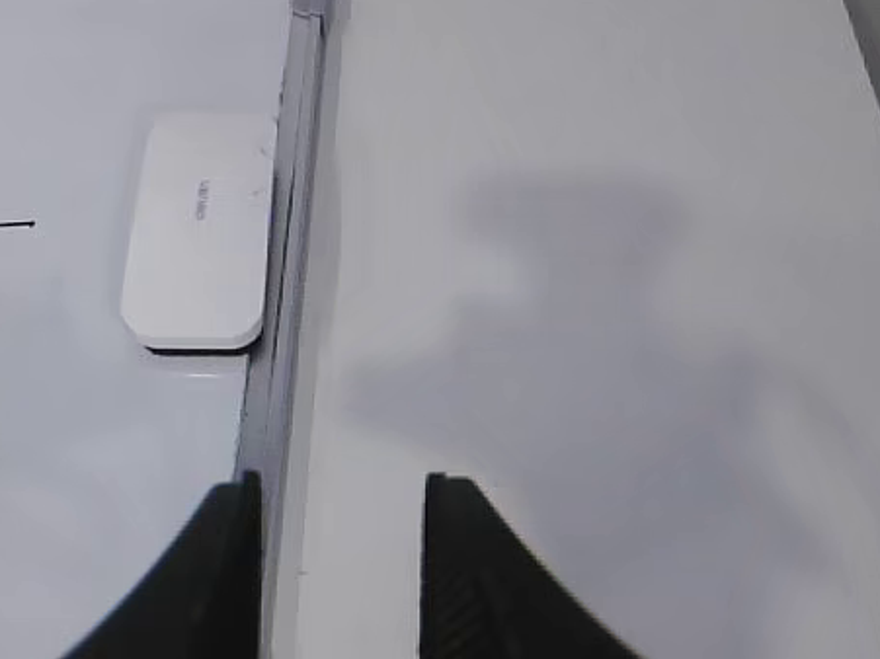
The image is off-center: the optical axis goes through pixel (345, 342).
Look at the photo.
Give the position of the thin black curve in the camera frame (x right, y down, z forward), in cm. [-15.4, -5.8, 46.4]
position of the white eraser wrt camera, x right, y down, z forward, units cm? [-6.5, -3.3, 41.3]
